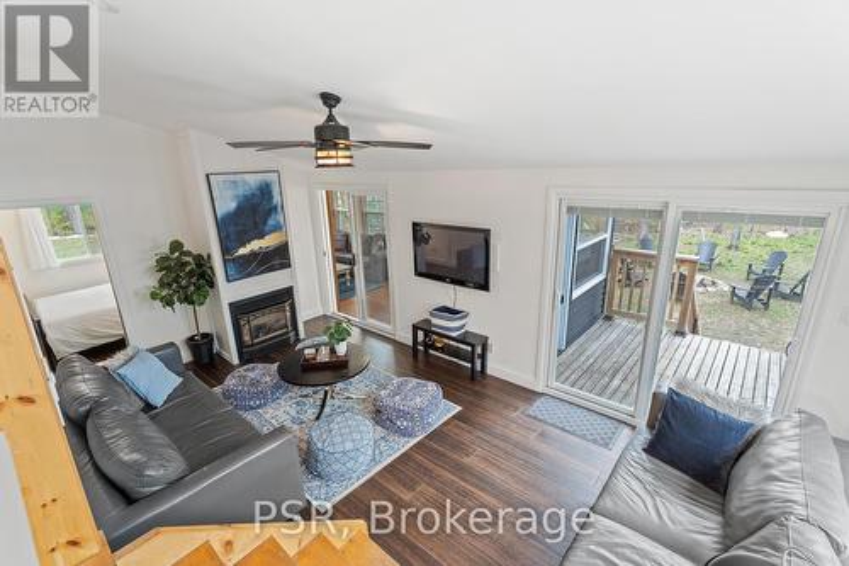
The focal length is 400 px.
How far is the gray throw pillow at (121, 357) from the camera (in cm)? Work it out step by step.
Opposite edges: (103, 367), (140, 348)
True span ~ 32.8 cm
Span in pixels = sqrt((140 - 103)**2 + (367 - 348)**2) = 42 px
Depth = focal length * true span / span in pixels = 400 * 32.8 / 42 = 312.4 cm
